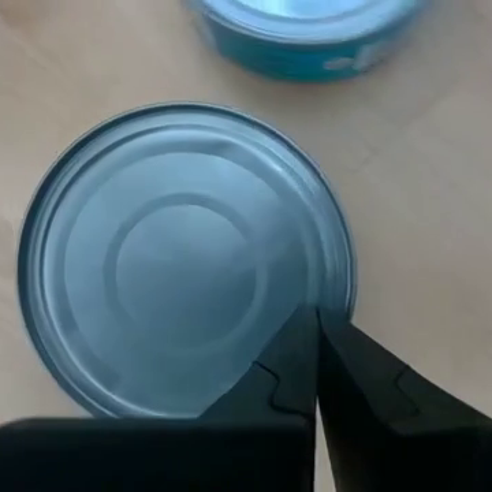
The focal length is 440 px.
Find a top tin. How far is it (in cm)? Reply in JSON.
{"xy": [186, 241], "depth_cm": 11.7}
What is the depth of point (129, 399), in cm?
11.7
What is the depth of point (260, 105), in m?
0.14
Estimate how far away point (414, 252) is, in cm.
13.9
